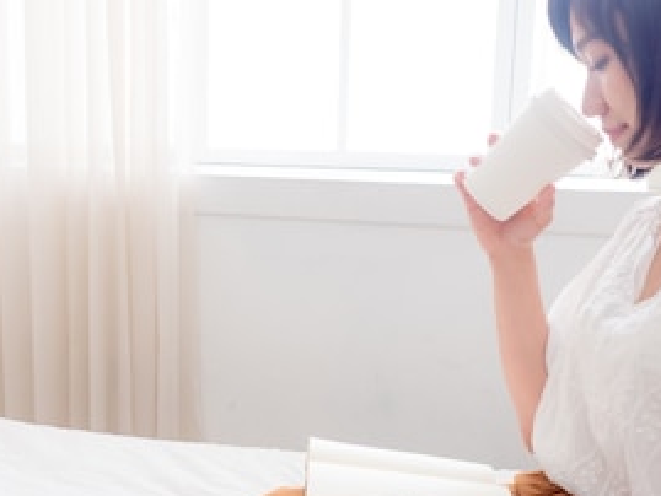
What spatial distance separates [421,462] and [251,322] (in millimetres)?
1023

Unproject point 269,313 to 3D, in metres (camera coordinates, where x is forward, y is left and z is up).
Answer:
(2.05, 0.11, -0.12)

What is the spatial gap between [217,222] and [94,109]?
0.31 metres

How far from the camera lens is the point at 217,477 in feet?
4.67

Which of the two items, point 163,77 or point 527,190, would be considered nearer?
point 527,190

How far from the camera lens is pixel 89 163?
79.0 inches

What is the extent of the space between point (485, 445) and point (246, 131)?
80 cm

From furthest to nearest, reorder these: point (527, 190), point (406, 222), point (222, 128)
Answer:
point (222, 128) > point (406, 222) > point (527, 190)

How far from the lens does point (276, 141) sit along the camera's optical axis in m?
2.28

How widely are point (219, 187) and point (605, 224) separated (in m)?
0.67

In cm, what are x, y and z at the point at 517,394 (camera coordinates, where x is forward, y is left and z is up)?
(114, -19, -15)

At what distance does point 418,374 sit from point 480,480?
942 mm

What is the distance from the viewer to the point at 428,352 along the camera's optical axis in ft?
6.49

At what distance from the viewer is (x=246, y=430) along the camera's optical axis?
6.87ft

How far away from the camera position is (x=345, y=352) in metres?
2.02

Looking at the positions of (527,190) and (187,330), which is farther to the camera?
(187,330)

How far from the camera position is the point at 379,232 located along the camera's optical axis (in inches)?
77.9

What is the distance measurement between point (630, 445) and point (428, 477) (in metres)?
0.22

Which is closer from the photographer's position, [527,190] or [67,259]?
[527,190]

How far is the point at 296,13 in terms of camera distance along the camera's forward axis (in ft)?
7.40

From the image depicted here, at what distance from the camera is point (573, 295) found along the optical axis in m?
1.09

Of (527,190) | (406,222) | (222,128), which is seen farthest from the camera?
(222,128)

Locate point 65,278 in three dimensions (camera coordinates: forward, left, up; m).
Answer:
(2.08, 0.51, -0.06)
